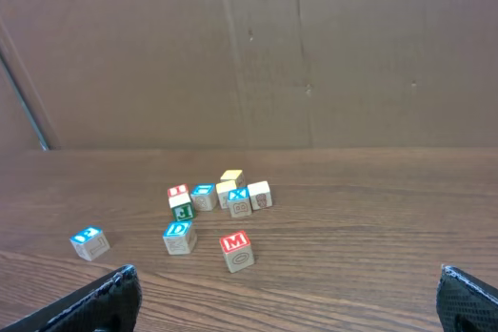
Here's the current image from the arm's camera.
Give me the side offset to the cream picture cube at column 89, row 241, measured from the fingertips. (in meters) 0.259 m to the left
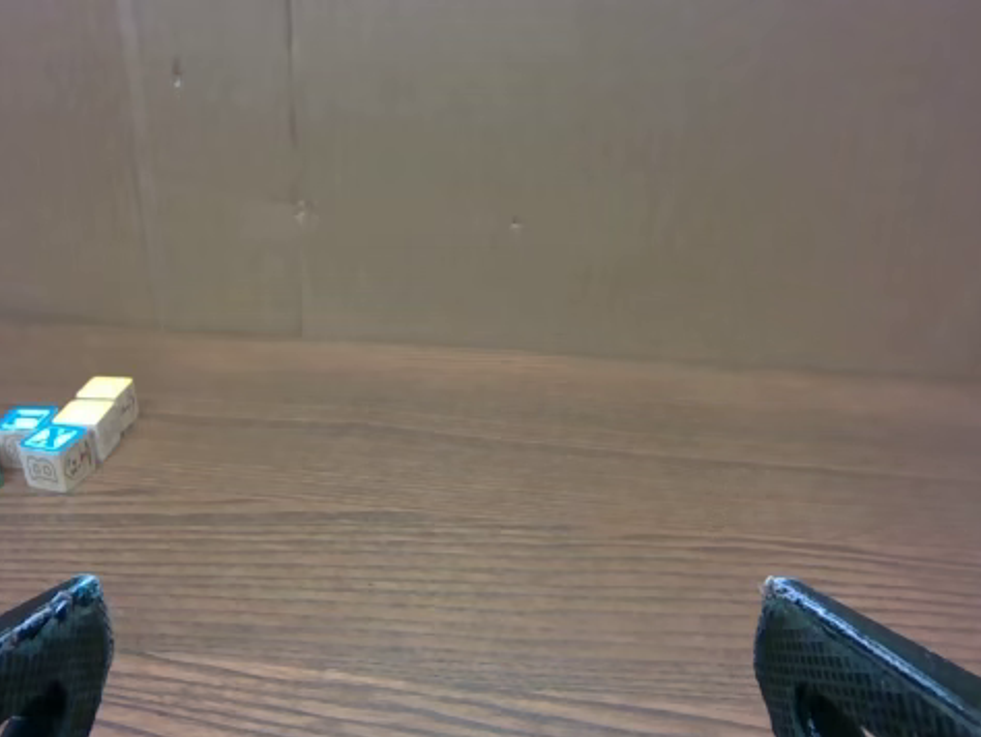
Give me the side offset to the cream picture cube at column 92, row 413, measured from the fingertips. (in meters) 0.225 m to the left
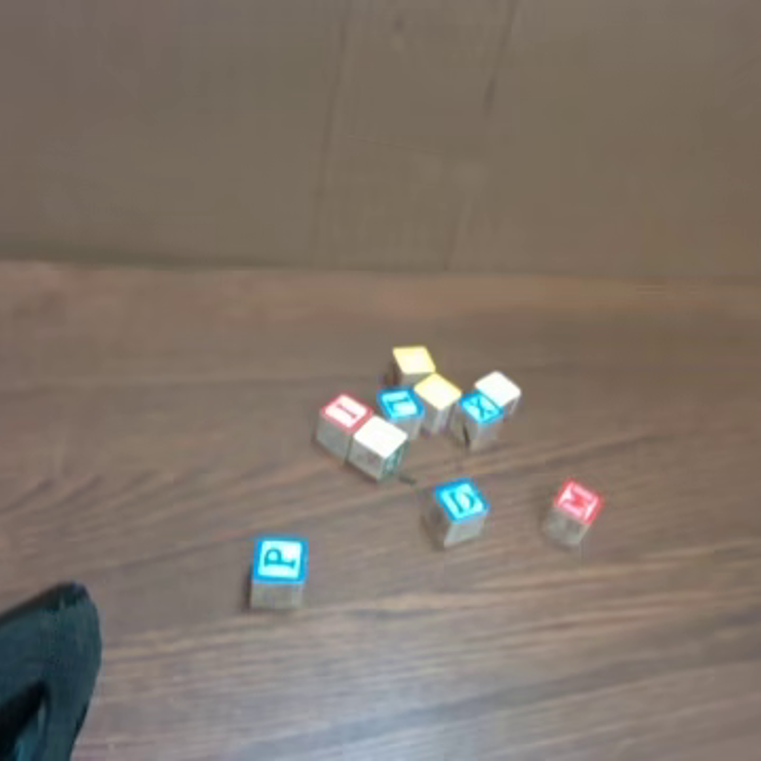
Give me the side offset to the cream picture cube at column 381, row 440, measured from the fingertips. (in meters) 0.047 m to the left
